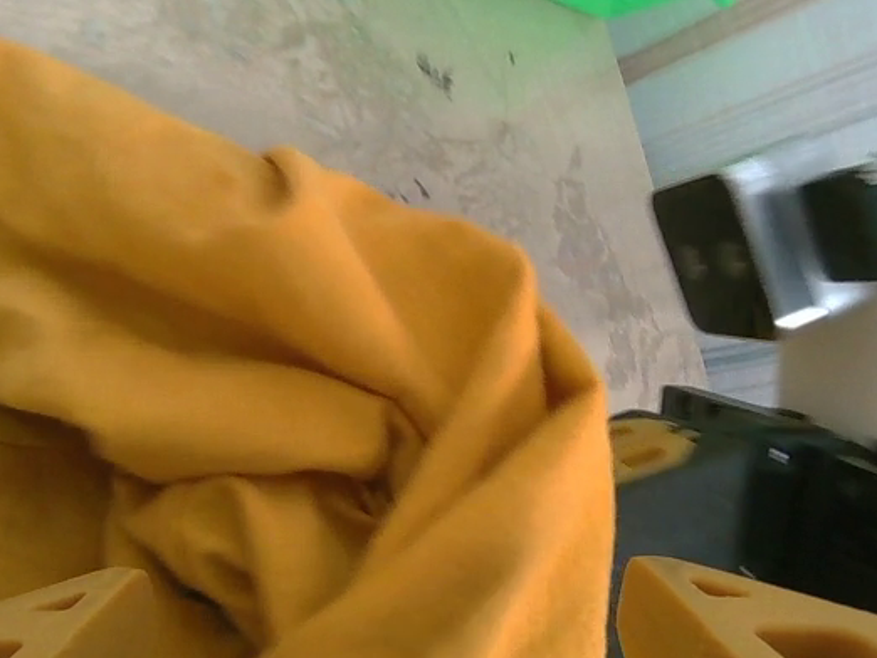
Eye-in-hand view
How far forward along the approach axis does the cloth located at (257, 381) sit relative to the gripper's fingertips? 4.6 centimeters.
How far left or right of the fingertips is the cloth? That's 2.5 centimeters left.
